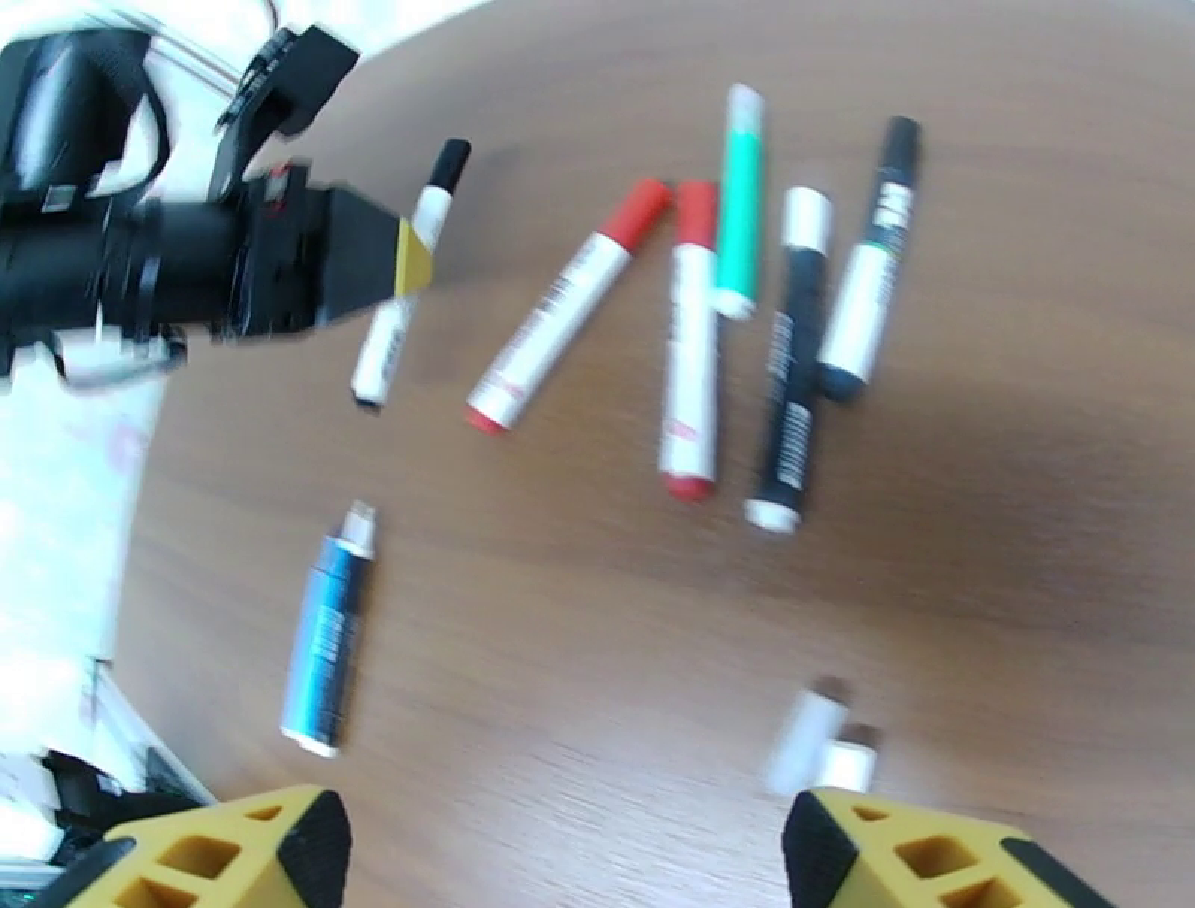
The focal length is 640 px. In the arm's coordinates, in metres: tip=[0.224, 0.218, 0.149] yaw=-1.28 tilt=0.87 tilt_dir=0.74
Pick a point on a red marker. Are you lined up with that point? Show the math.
Red marker: pixel (574, 294)
Going straight down, the gripper lands at: (770, 732)
Gap right in the picture: about -0.067 m
Gap up in the picture: about 0.188 m
Picture right, in the arm's axes = (cos(yaw), sin(yaw)) = (cos(-1.28), sin(-1.28)) = (0.287, -0.958)
Picture up, in the arm's axes = (-sin(yaw), cos(yaw)) = (0.958, 0.287)
Move = gap right * picture right + gap up * picture up = -0.067 * (0.287, -0.958) + 0.188 * (0.958, 0.287) = (0.161, 0.118) m
Goal = tip + move = (0.224, 0.218) + (0.161, 0.118) = (0.385, 0.336) m
Distance to move = sqrt(0.161^2 + 0.118^2) = 0.200 m
Lined up (within 0.02 m)? 0.200 >= 0.02, so no
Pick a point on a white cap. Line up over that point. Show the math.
White cap: pixel (807, 209)
Going straight down, the gripper lands at: (770, 732)
Gap right in the picture: about 0.043 m
Gap up in the picture: about 0.201 m
Picture right, in the arm's axes = (cos(yaw), sin(yaw)) = (cos(-1.28), sin(-1.28)) = (0.287, -0.958)
Picture up, in the arm's axes = (-sin(yaw), cos(yaw)) = (0.958, 0.287)
Move = gap right * picture right + gap up * picture up = 0.043 * (0.287, -0.958) + 0.201 * (0.958, 0.287) = (0.205, 0.016) m
Goal = tip + move = (0.224, 0.218) + (0.205, 0.016) = (0.429, 0.234) m
Distance to move = sqrt(0.205^2 + 0.016^2) = 0.206 m
Lined up to begin with (within 0.02 m)? 0.206 >= 0.02, so no
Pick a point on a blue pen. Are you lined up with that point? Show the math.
Blue pen: pixel (329, 622)
Going straight down, the gripper lands at: (770, 732)
Gap right in the picture: about -0.220 m
Gap up in the picture: about 0.049 m
Picture right, in the arm's axes = (cos(yaw), sin(yaw)) = (cos(-1.28), sin(-1.28)) = (0.287, -0.958)
Picture up, in the arm's axes = (-sin(yaw), cos(yaw)) = (0.958, 0.287)
Move = gap right * picture right + gap up * picture up = -0.220 * (0.287, -0.958) + 0.049 * (0.958, 0.287) = (-0.016, 0.225) m
Goal = tip + move = (0.224, 0.218) + (-0.016, 0.225) = (0.208, 0.443) m
Distance to move = sqrt((-0.016)^2 + 0.225^2) = 0.226 m
Lined up (within 0.02 m)? 0.226 >= 0.02, so no
